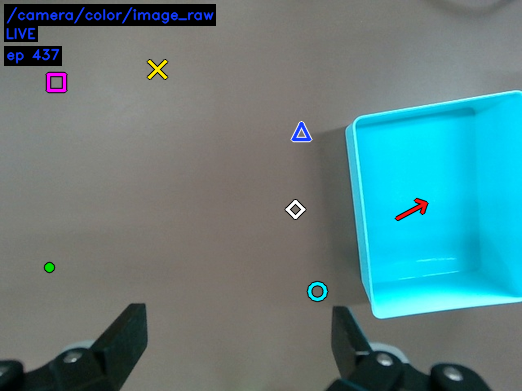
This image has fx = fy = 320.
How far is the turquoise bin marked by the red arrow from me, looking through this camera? 56.6cm.
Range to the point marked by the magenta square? Close to 54.8cm.
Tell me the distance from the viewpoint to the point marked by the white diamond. I'd estimate 57.4cm.
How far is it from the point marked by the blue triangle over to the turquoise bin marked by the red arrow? I get 25.9cm.
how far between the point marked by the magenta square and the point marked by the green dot About 34.8cm.
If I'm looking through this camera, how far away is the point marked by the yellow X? About 53.8cm.
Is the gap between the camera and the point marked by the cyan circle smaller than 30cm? no
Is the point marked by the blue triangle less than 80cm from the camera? yes
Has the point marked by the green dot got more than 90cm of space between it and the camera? no
